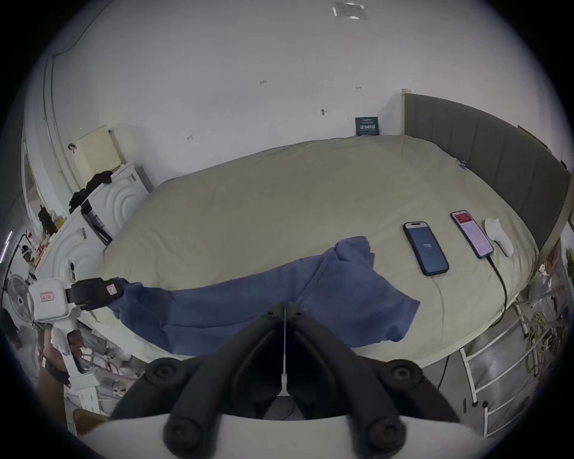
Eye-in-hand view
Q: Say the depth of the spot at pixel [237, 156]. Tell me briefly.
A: The spot at pixel [237, 156] sits about 114.0 cm away.
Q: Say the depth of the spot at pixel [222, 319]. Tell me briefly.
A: The spot at pixel [222, 319] sits about 26.6 cm away.
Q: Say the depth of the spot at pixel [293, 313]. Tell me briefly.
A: The spot at pixel [293, 313] sits about 9.2 cm away.
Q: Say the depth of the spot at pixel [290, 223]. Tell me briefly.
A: The spot at pixel [290, 223] sits about 44.1 cm away.
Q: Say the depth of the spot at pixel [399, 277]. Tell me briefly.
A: The spot at pixel [399, 277] sits about 27.4 cm away.
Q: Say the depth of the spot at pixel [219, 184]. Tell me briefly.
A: The spot at pixel [219, 184] sits about 76.2 cm away.
